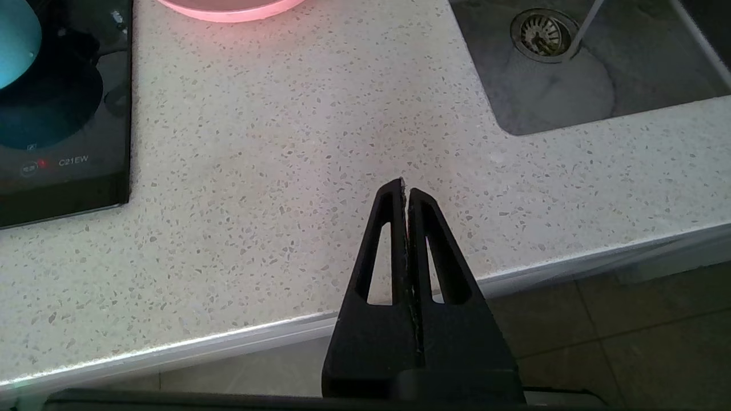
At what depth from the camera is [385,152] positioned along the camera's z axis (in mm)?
294

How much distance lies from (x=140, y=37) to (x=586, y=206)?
0.422 m

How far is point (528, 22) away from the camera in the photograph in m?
0.345

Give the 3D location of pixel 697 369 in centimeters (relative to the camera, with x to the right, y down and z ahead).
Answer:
(95.6, 45.5, 105.3)

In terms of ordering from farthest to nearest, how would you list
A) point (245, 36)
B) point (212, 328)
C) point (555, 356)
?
point (555, 356) → point (245, 36) → point (212, 328)

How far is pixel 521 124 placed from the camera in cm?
30.5

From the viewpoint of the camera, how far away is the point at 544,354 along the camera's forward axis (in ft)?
3.496

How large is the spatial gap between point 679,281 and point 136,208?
1439 millimetres

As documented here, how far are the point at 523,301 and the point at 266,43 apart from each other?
3.465 feet

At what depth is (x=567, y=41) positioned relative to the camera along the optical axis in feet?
1.113

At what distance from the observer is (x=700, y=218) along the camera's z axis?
0.894 feet

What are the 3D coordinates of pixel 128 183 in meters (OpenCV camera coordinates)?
(-0.184, -0.022, 0.287)

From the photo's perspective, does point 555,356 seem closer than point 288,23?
No

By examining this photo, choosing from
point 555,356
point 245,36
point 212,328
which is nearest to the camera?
point 212,328

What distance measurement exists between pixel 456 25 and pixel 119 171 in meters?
0.316

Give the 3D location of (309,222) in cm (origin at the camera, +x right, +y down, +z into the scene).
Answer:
(-4.1, 0.8, 27.3)

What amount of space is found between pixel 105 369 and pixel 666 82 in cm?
50.5

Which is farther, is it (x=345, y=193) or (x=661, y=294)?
(x=661, y=294)

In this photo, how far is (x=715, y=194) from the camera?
0.916ft

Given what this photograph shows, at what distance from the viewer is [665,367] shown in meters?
1.055

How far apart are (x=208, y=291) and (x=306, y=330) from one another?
0.076 m

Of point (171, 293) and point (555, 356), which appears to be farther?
point (555, 356)

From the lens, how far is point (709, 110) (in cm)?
30.7
